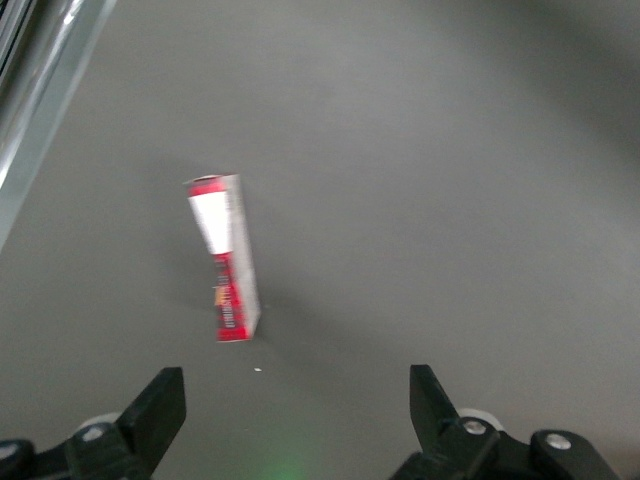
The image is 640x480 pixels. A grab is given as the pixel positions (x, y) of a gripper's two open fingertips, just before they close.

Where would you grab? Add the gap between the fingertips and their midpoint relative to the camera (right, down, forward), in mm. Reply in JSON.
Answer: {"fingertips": [[209, 261], [253, 258]], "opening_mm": 59, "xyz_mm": [-120, 20, 510]}

